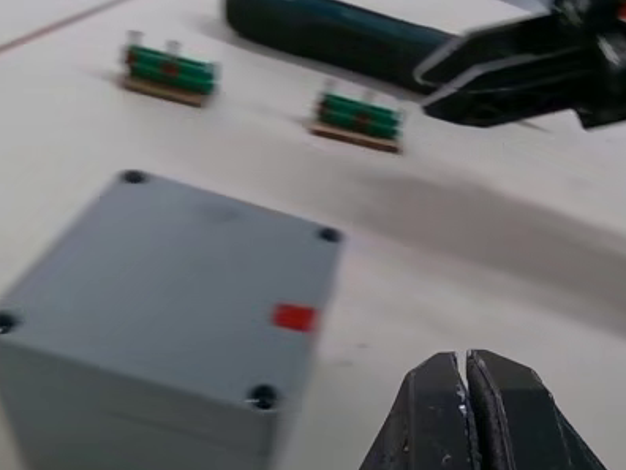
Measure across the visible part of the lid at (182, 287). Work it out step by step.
Actual size ≈ 7.1 cm
Edge pixels: (48, 252), (317, 323)
Apparent size = √((317 − 48)² + (323 − 252)²) = 278 px
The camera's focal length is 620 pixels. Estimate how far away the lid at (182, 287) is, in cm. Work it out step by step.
Depth = focal length × actual size / apparent size = 620 × 7.1 / 278 = 15.8 cm
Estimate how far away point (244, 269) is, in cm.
17.2
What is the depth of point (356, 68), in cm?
39.7
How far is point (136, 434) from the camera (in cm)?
15.1
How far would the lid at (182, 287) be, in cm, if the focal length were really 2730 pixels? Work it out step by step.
Depth = focal length × actual size / apparent size = 2730 × 7.1 / 278 = 69.7 cm
